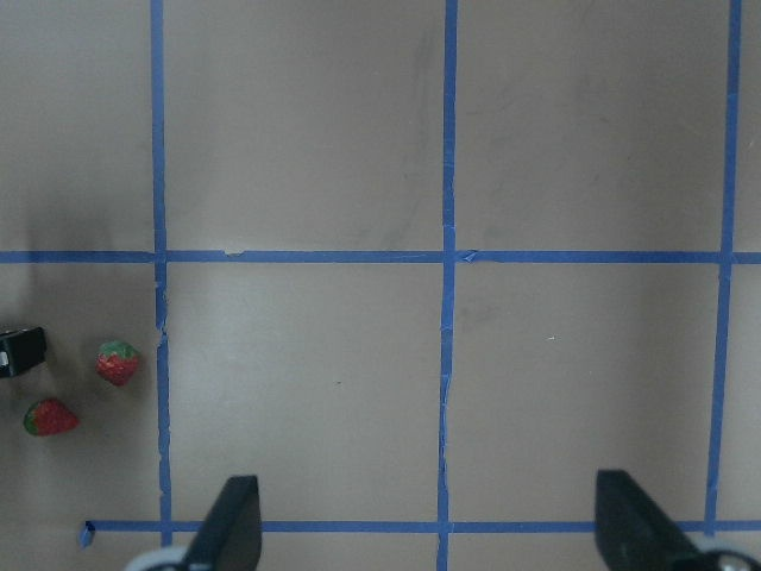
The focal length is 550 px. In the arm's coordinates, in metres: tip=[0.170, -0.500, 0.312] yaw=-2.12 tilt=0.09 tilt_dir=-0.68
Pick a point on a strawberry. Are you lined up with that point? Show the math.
Strawberry: pixel (45, 419)
Where the gripper would land: (396, 350)
Offset right in the picture: about -0.286 m
Offset up in the picture: about -0.047 m
Picture right, in the arm's axes = (cos(yaw), sin(yaw)) = (cos(-2.12), sin(-2.12)) = (-0.522, -0.853)
Picture up, in the arm's axes = (-sin(yaw), cos(yaw)) = (0.853, -0.522)
Move = offset right * picture right + offset up * picture up = -0.286 * (-0.522, -0.853) + (-0.047) * (0.853, -0.522) = (0.109, 0.268) m
Goal = tip + move = (0.170, -0.500) + (0.109, 0.268) = (0.279, -0.232) m
Distance to move = sqrt(0.109^2 + 0.268^2) = 0.289 m
Lined up (within 0.02 m)? 0.289 >= 0.02, so no
